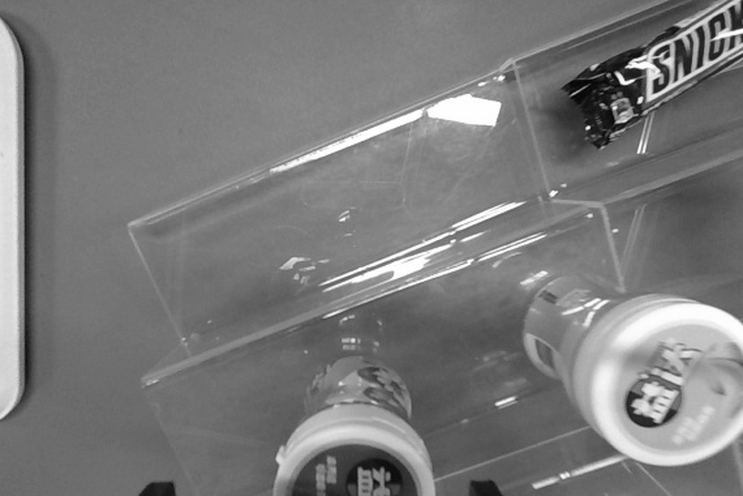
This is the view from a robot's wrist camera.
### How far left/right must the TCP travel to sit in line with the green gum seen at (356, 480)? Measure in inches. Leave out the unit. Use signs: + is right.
0.3

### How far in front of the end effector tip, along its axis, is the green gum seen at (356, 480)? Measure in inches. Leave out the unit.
0.4

